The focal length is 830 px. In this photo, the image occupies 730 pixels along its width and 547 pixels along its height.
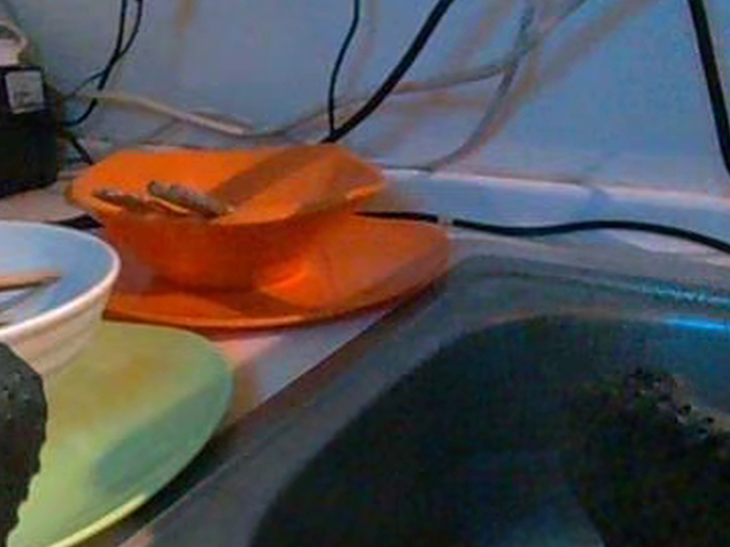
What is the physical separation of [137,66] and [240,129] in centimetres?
11.8

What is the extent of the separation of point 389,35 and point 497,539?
0.317 meters

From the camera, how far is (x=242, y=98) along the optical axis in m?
0.618

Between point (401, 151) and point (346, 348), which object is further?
point (401, 151)

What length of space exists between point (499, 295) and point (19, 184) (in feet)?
1.415

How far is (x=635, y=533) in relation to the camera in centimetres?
9.1

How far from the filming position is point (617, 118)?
511 millimetres

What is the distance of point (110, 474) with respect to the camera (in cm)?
26.2

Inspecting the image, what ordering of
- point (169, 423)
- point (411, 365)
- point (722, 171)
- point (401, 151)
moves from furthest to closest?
point (401, 151), point (722, 171), point (411, 365), point (169, 423)

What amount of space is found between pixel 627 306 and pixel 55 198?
0.454 meters

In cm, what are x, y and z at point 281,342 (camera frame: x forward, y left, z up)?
(39.5, 4.1, -3.4)

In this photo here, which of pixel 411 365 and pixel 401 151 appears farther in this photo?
pixel 401 151

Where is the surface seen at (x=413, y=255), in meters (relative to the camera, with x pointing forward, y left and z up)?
(0.473, -0.025, 0.010)

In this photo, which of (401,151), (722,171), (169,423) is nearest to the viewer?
(169,423)

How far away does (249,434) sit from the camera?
1.004ft

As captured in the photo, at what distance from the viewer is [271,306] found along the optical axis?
16.68 inches

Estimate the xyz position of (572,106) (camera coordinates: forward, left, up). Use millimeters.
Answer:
(519, -121, 99)

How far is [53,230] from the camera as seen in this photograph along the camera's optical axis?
331mm

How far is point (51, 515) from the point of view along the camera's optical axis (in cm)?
23.9

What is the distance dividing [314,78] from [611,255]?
0.758 feet

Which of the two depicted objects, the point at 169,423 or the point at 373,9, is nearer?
the point at 169,423

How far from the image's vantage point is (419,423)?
0.383 meters

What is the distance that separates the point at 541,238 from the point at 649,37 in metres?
0.129
